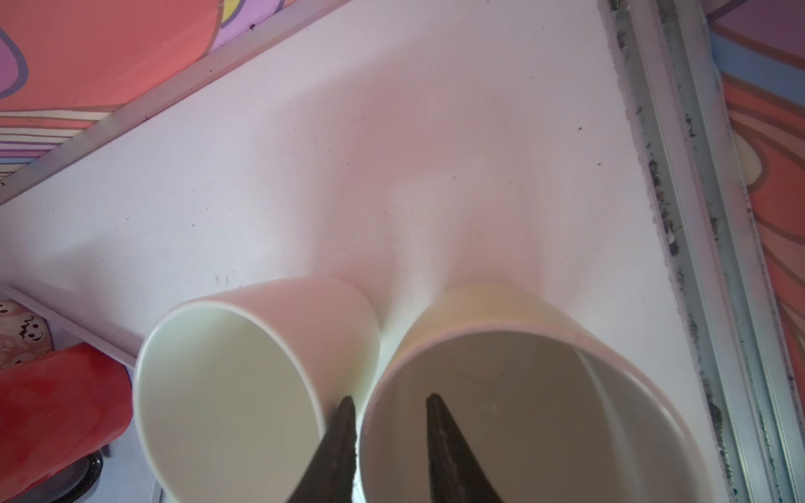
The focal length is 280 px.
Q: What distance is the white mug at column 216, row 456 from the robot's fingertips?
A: About 8.0 centimeters
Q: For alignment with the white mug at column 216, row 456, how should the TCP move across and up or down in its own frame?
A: Left 7.0 centimeters, down 3.8 centimeters
